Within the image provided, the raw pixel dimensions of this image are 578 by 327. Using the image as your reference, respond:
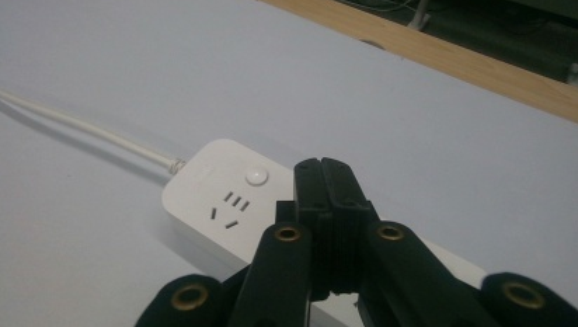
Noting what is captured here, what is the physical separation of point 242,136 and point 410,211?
0.477 feet

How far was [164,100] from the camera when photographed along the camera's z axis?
0.276 m

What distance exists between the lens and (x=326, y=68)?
0.312m

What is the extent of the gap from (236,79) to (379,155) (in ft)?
0.502

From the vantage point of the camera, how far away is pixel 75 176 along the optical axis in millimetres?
226

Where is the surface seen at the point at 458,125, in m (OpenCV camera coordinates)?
(0.154, -0.035, 0.279)

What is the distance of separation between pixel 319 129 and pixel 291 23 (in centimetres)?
16.4

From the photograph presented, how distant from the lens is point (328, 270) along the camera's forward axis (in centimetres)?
7.8

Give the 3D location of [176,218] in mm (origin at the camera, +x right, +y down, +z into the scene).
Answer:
(-67, 32, 179)

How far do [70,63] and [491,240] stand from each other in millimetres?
403

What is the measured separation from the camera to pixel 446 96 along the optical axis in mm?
299

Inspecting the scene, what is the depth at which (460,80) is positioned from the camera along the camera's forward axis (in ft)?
1.032

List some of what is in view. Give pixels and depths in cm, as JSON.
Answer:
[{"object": "power strip", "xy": [215, 197], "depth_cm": 18.9}]

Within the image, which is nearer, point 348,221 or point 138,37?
point 348,221

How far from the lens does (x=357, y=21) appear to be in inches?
15.68

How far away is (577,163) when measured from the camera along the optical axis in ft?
0.861

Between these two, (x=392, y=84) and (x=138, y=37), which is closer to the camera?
(x=392, y=84)

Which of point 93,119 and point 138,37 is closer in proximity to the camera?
point 93,119
